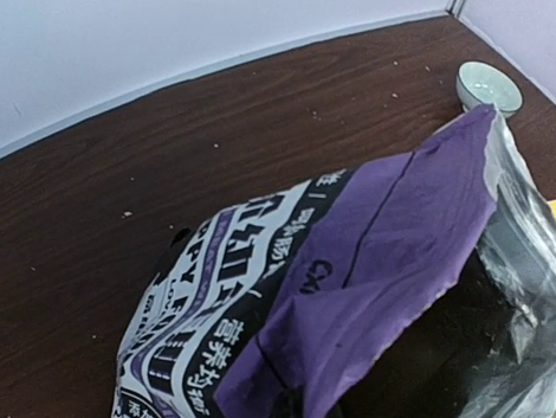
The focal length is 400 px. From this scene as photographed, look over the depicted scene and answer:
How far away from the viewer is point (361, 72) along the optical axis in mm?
588

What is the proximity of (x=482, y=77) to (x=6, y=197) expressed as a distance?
0.706 meters

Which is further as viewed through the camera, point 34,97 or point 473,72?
point 473,72

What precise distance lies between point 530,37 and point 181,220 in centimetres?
75.8

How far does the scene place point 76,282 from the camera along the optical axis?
0.381 metres

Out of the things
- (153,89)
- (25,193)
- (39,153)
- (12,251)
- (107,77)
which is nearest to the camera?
(12,251)

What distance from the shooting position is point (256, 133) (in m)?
0.503

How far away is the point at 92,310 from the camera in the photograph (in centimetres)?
36.7

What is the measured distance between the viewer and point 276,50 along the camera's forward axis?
0.603 metres

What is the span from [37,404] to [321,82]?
0.547 metres

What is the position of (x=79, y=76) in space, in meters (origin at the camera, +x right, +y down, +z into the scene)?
(-0.270, -0.176, 0.474)

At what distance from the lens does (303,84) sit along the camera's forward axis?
561 mm

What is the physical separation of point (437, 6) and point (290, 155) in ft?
1.859

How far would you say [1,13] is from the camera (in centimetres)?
34.4

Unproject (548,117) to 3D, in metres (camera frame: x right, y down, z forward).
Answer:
(0.484, -0.163, 0.589)

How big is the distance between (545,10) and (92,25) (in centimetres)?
79.5

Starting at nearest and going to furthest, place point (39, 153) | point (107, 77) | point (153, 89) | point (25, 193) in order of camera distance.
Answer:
1. point (25, 193)
2. point (39, 153)
3. point (107, 77)
4. point (153, 89)

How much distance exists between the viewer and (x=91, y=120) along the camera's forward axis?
0.499 meters

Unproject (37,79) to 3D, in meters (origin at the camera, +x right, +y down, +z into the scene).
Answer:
(-0.317, -0.165, 0.438)

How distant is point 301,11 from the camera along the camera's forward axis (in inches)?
23.24

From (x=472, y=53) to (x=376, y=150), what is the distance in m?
0.366

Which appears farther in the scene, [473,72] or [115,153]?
[473,72]

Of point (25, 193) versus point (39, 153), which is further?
point (39, 153)
